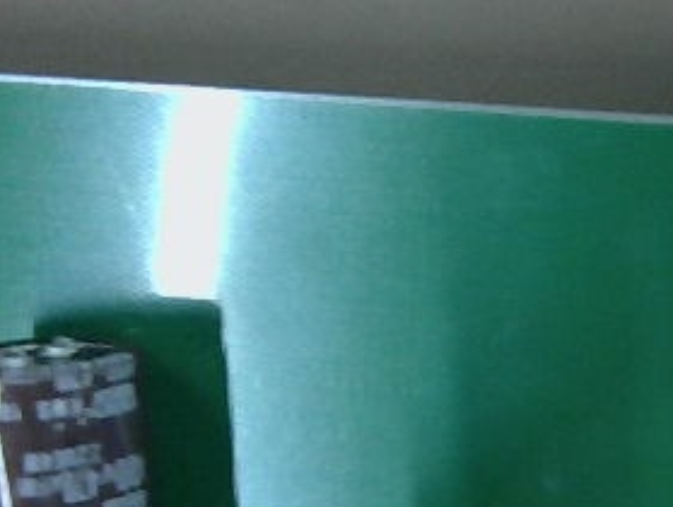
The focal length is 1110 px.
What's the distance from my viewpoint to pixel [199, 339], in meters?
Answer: Approx. 0.184 meters
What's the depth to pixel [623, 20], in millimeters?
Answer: Approx. 223 millimeters
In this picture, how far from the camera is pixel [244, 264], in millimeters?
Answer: Approx. 181 millimeters
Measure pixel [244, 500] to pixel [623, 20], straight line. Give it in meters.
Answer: Approx. 0.120 meters
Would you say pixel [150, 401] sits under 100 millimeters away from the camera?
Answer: No
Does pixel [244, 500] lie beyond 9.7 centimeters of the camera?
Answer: Yes
